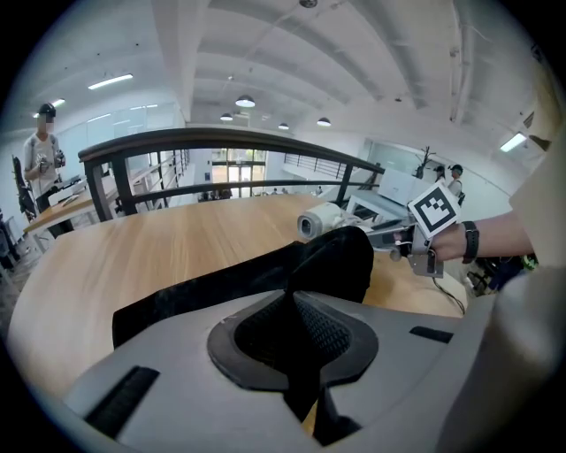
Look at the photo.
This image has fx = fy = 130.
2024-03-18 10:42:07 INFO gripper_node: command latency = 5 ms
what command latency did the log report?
5 ms
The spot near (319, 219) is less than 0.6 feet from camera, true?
no
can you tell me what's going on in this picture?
it's a fisheye view of a bright indoor workspace with a wooden table, a gray and black device up close, an arm with a marker tag reaching in from the right, and people in the background.
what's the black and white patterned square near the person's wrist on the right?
it's a square fiducial marker, like the tags used for camera tracking.
